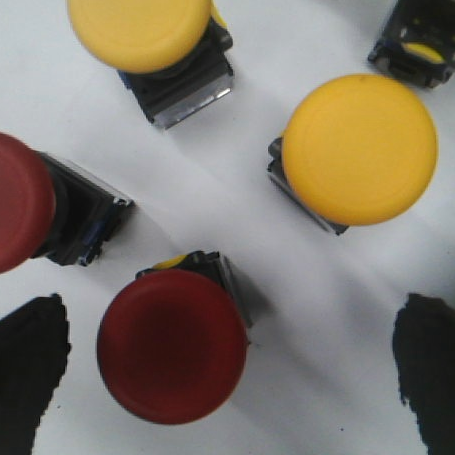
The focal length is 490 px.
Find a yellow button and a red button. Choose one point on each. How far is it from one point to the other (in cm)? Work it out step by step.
Yellow button: pixel (360, 143), depth ≈ 12.1 cm
Red button: pixel (171, 338), depth ≈ 12.2 cm
Offset across the image ≈ 6.7 cm
Depth offset = 12.2 - 12.1 = 0.1 cm
Distance = √(offset across the image² + depth offset²) = √(6.7² + 0.1²) = 6.7 cm
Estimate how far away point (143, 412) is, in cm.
12.2
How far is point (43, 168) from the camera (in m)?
0.13
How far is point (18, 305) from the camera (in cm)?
20.1
